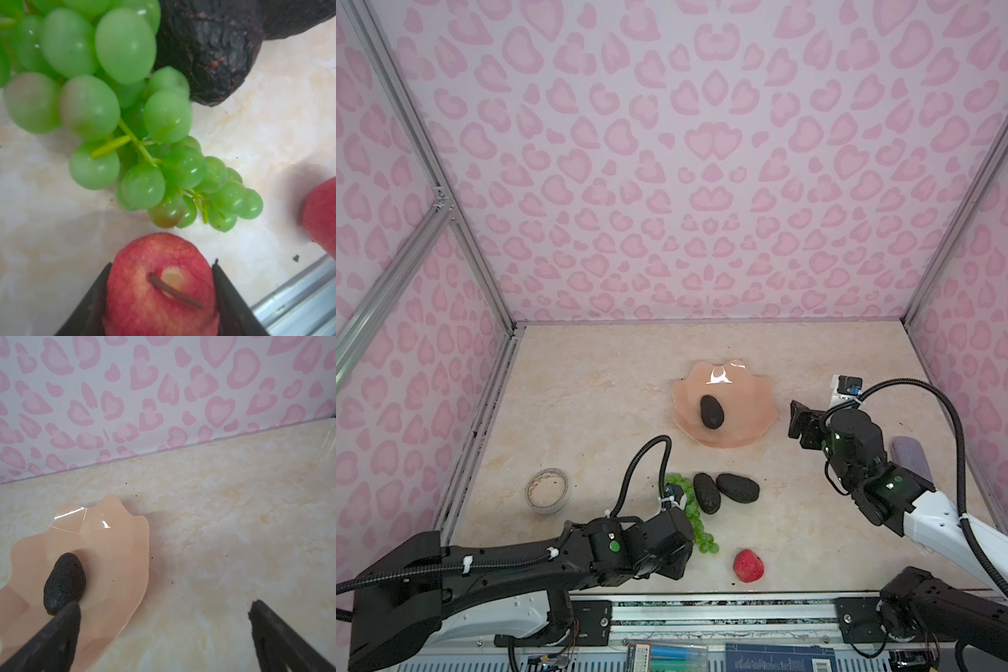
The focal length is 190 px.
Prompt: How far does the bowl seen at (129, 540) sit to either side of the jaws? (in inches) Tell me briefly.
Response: Close to 2.2 inches to the left.

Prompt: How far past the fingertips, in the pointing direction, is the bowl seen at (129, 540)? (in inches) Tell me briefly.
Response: Roughly 7.9 inches.

